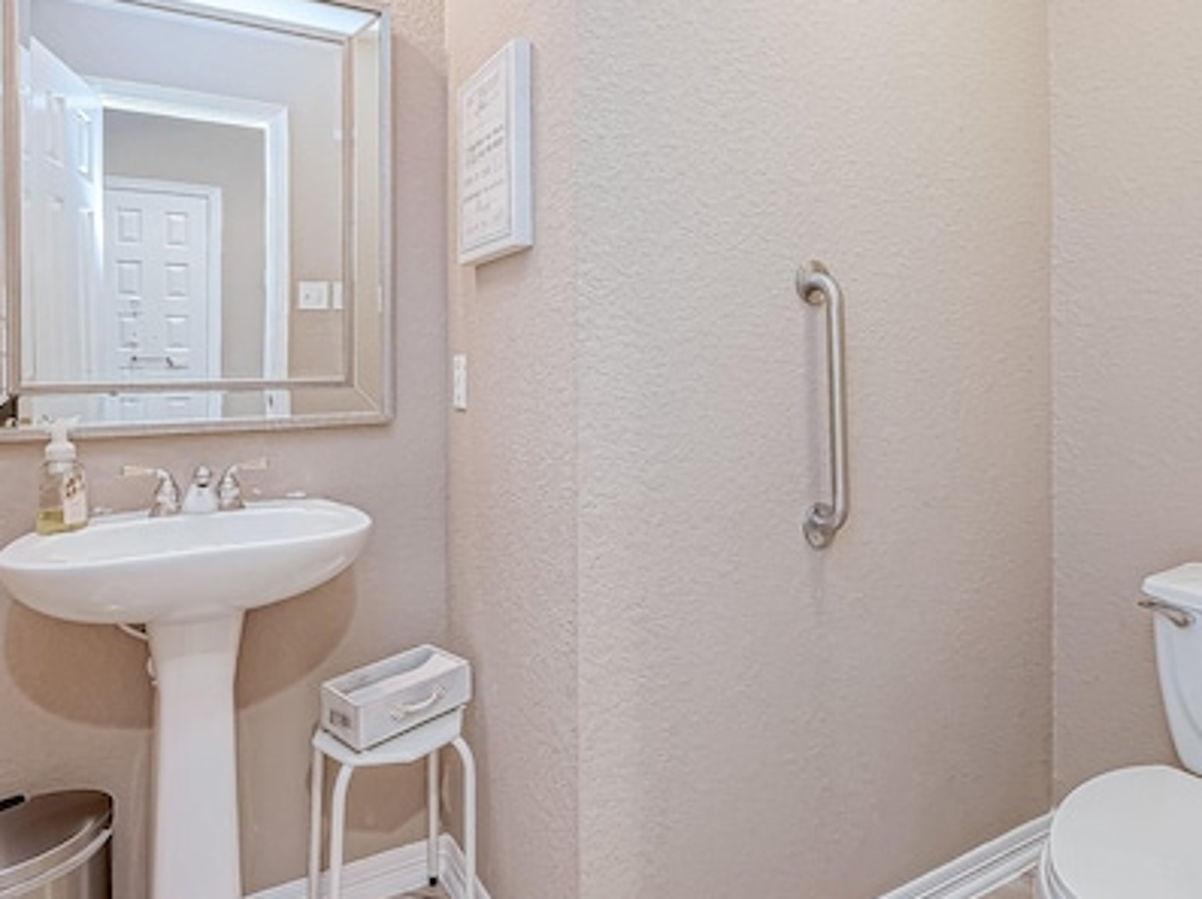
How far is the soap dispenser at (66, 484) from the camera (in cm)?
133.6
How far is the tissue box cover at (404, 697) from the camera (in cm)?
146.9
